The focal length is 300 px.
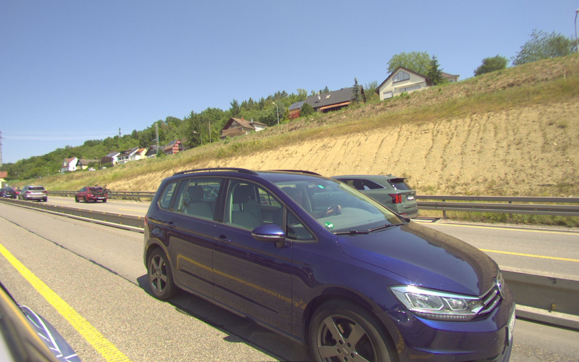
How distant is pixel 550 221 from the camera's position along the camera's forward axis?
30.4ft

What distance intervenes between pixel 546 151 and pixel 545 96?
613 cm

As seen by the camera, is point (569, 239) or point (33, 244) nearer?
point (569, 239)

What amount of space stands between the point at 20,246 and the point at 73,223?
5.09m

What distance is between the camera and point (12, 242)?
8.22 meters

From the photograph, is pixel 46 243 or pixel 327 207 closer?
pixel 327 207

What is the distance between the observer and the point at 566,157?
13.6 meters

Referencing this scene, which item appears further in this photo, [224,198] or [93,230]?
[93,230]

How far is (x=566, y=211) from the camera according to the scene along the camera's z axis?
8.79 metres

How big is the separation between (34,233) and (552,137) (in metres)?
22.4

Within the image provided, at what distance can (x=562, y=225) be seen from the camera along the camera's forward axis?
888 cm

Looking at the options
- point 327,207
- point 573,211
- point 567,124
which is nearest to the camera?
point 327,207

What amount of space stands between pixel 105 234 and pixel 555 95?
955 inches

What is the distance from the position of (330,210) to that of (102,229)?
371 inches

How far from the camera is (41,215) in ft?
52.8

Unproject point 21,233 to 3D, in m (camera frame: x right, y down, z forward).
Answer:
(-8.55, 1.70, 9.75)

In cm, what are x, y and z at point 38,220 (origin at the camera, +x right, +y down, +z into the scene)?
(-1134, 179, 1383)

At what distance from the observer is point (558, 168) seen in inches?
524

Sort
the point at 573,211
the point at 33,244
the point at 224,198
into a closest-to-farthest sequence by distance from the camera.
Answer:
the point at 224,198, the point at 33,244, the point at 573,211

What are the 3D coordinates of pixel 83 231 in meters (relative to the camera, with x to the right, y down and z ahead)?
(-6.68, 1.66, 10.01)

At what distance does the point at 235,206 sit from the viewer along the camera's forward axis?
460 cm

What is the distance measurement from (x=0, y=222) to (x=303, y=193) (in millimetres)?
15653

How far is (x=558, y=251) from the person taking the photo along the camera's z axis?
605cm
